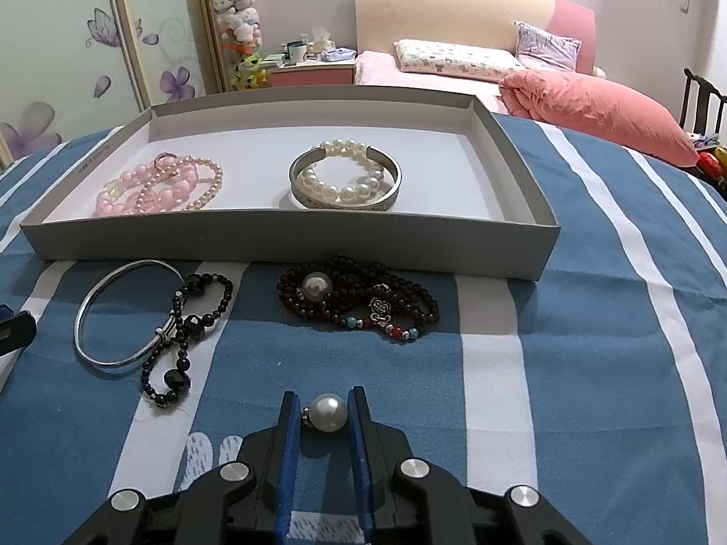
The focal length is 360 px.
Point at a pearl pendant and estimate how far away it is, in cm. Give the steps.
Location: (326, 413)
Endpoints: (317, 428), (337, 395)
Apparent span = √((337 − 317)² + (428 − 395)²) = 39 px
Physical span ≈ 1.3 cm
Distance from the camera = focal length × physical span / apparent span = 360 × 1.3 / 39 = 12.0 cm
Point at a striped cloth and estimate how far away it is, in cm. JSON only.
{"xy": [625, 384], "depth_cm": 11.8}
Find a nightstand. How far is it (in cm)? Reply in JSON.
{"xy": [310, 73], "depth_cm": 156.6}
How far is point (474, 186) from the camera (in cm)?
21.4
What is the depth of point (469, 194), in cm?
20.8
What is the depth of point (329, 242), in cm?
15.8
